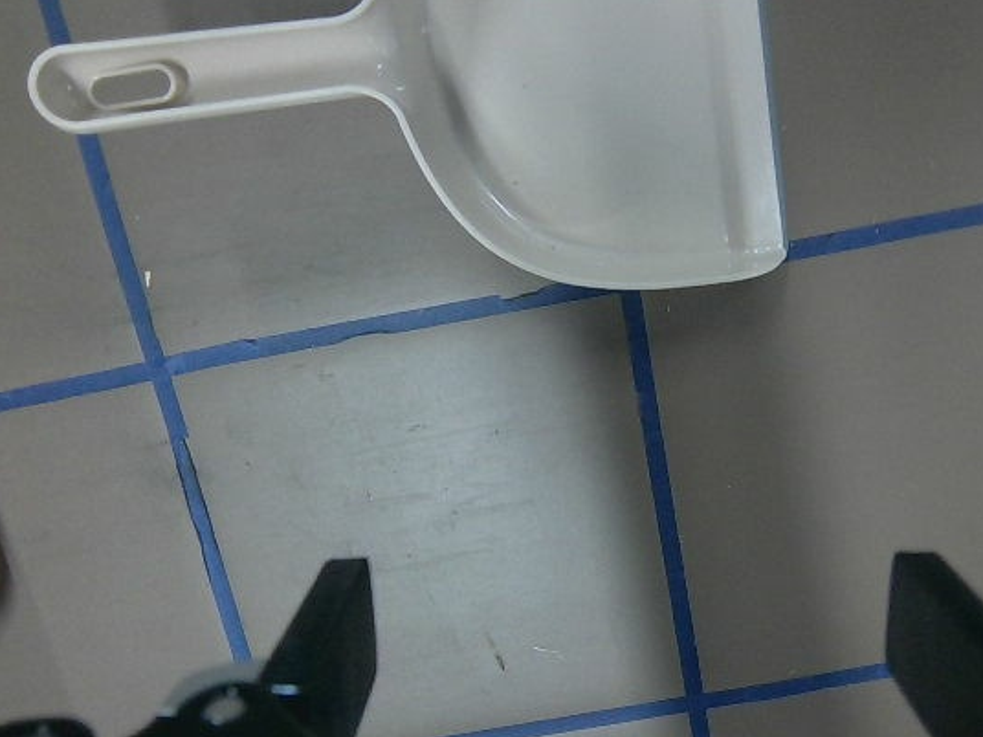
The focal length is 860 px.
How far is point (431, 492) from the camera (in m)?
0.439
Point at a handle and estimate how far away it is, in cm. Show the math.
Location: (175, 77)
Endpoints: (30, 92), (391, 47)
Apparent span = √((391 - 30)² + (92 - 47)²) = 364 px
True span ≈ 13.1 cm
Distance = focal length · true span / apparent span = 860 · 13.1 / 364 = 31.0 cm
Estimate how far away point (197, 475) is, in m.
0.437
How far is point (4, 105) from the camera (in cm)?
39.6
